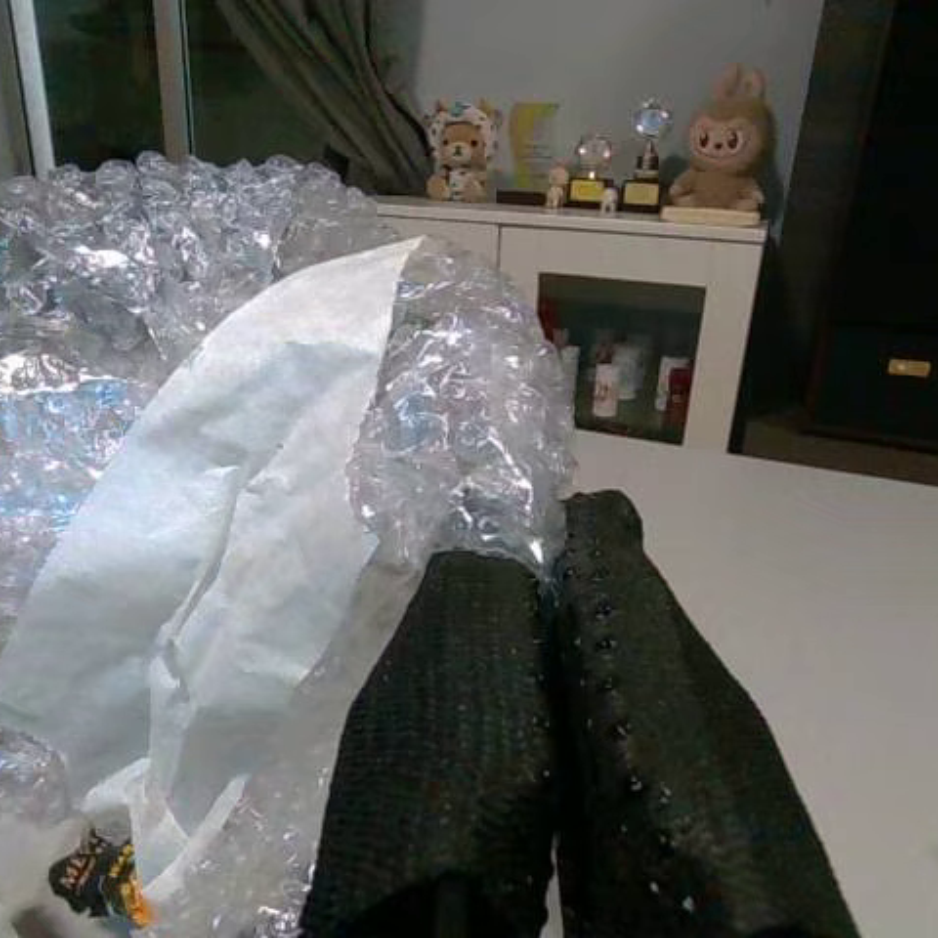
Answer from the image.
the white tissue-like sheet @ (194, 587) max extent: 3.9 inches.
